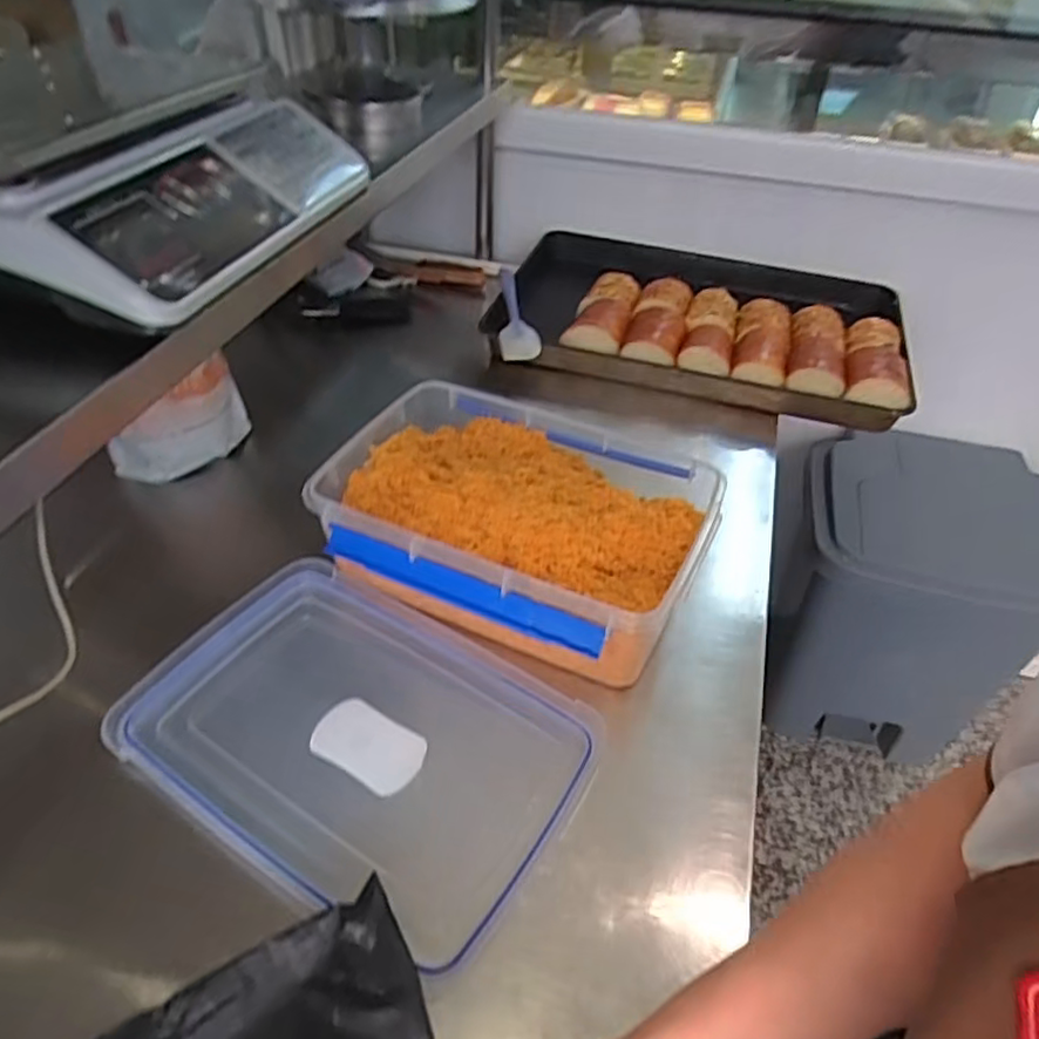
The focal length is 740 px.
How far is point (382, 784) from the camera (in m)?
0.612
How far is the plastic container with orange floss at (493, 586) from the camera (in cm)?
74.3
